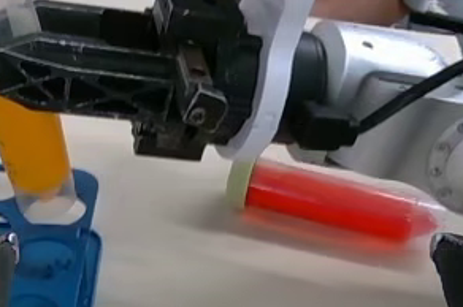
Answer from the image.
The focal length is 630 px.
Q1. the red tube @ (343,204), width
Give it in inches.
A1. 1.1

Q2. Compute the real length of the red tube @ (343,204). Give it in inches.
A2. 4.0

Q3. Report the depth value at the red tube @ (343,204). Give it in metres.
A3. 0.338

